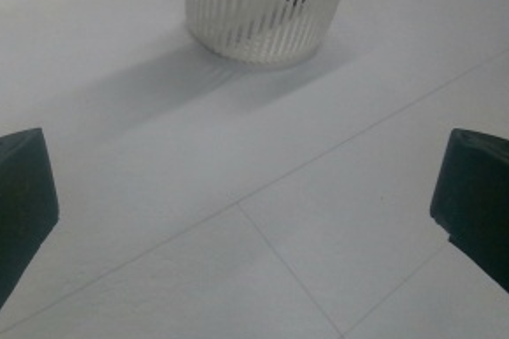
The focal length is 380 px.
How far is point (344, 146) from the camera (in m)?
0.272
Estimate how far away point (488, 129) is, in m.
0.303
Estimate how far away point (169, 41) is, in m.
0.310
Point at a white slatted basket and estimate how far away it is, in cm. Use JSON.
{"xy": [258, 7], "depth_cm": 25.9}
